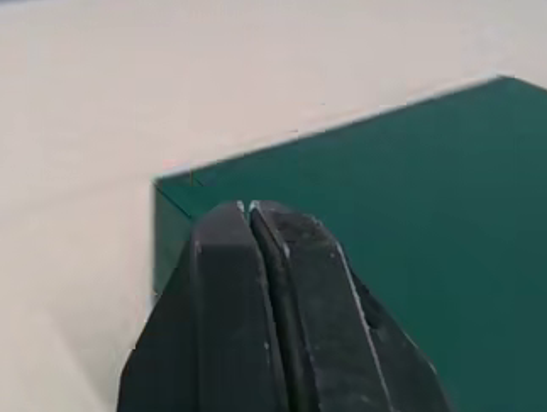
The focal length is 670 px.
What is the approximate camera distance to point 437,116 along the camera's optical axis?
0.30 meters

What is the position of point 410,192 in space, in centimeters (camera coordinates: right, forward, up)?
(4.7, 24.2, 0.5)

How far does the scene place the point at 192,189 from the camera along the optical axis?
232mm

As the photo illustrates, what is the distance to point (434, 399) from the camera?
0.217 feet

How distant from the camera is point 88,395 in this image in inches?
10.62

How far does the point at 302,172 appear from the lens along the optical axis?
0.811 feet

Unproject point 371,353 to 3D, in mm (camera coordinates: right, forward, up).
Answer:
(9, 66, -14)

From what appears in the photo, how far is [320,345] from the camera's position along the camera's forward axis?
0.214ft

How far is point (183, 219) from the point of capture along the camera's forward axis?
0.723ft

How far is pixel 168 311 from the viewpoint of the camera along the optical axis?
73mm

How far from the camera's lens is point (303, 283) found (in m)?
0.07

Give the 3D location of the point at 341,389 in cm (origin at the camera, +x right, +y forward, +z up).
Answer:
(0.6, 6.2, -1.6)
